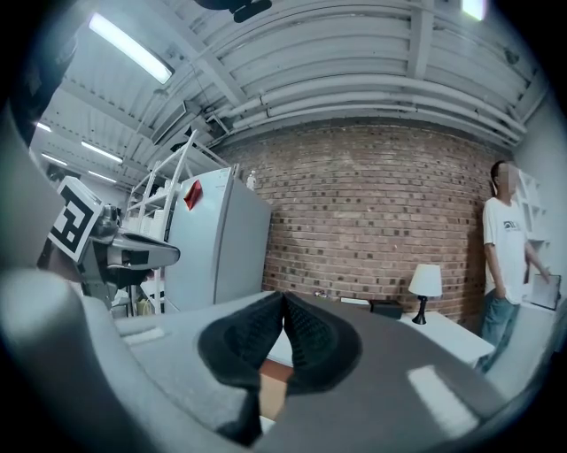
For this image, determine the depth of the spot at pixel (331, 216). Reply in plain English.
The spot at pixel (331, 216) lies at roughly 100.7 cm from the camera.
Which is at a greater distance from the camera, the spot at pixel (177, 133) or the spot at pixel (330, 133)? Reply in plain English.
Measured from the camera, the farther of the spot at pixel (177, 133) and the spot at pixel (330, 133) is the spot at pixel (177, 133).
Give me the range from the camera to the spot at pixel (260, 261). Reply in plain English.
The spot at pixel (260, 261) is at a depth of 100.8 cm.
